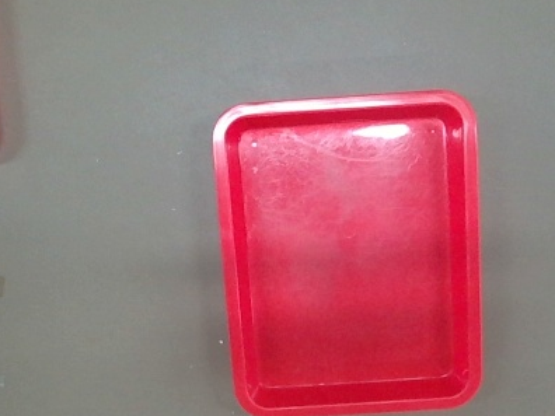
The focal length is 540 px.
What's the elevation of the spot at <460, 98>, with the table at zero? 2.7 cm.
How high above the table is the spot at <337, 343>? 0.0 cm.
